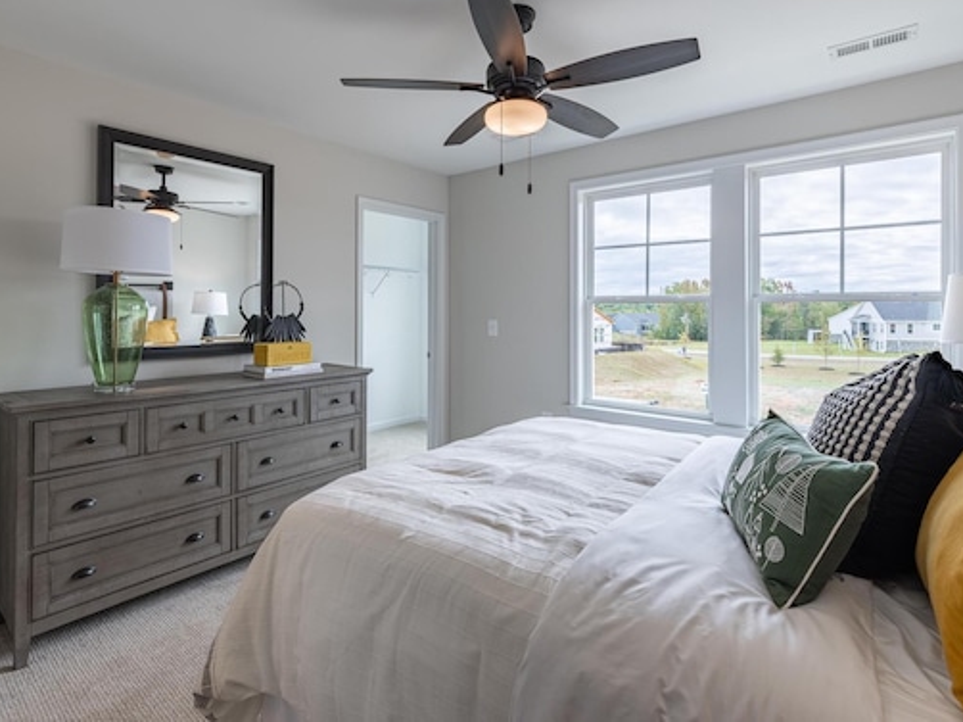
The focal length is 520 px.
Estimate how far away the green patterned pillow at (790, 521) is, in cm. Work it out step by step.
Edge pixels: (857, 461), (780, 608)
Actual span ≈ 31.1 cm
Span in pixels = √((857 − 780)² + (608 − 461)²) = 166 px
Distance = focal length × actual span / span in pixels = 520 × 31.1 / 166 = 97.4 cm
